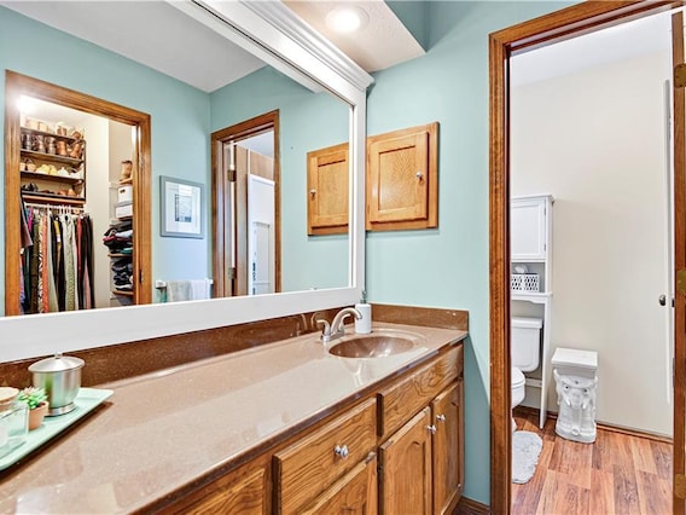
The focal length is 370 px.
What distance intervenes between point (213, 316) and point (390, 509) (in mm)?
810

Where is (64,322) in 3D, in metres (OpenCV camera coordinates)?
(-0.68, 0.16, 0.89)

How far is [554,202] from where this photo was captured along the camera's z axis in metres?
2.81

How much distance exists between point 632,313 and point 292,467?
2754 mm

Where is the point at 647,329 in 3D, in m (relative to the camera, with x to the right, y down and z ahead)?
(2.04, 0.48, 2.50)

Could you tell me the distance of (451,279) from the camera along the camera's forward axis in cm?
175

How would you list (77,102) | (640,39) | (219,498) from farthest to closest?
(640,39) → (77,102) → (219,498)

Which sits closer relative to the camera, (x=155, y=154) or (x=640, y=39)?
(x=155, y=154)

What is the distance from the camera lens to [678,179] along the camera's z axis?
143cm

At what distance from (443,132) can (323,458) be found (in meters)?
1.50

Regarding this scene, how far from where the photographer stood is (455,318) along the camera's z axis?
5.68ft

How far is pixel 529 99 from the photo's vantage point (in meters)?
2.91

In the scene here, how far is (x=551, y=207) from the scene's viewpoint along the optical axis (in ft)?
9.18

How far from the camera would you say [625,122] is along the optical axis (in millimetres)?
2565

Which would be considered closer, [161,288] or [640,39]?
[161,288]

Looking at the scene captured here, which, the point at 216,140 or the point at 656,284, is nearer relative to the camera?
the point at 216,140

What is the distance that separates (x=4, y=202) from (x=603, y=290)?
10.5 ft

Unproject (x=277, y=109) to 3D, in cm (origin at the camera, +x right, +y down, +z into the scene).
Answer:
(-28, -64, 159)

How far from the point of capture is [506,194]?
161 cm

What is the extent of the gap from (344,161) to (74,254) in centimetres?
129

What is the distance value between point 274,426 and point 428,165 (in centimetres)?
143

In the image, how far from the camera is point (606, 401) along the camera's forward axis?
8.57 feet

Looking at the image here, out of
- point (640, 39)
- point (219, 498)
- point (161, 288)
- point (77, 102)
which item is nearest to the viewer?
point (219, 498)
